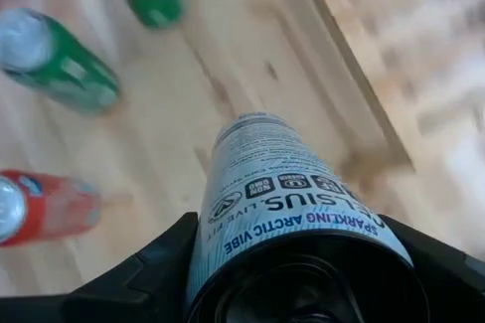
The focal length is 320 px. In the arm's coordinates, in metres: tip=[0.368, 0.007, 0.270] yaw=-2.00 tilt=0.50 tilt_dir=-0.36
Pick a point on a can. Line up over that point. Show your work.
Can: pixel (37, 53)
Going straight down, the gripper lands at: (299, 231)
Error right in the image ~ -0.206 m
Error up in the image ~ 0.141 m
Image right, in the arm's axes = (cos(yaw), sin(yaw)) = (cos(-2.00), sin(-2.00)) = (-0.416, -0.909)
Image up, in the arm's axes = (-sin(yaw), cos(yaw)) = (0.909, -0.416)
Move = error right * image right + error up * image up = -0.206 * (-0.416, -0.909) + 0.141 * (0.909, -0.416) = (0.214, 0.129) m
Target = tip + move = (0.368, 0.007) + (0.214, 0.129) = (0.582, 0.136) m
Distance to move = sqrt(0.214**2 + 0.129**2) = 0.250 m
Lined up before moving (within 0.02 m)? 0.250 >= 0.02, so no
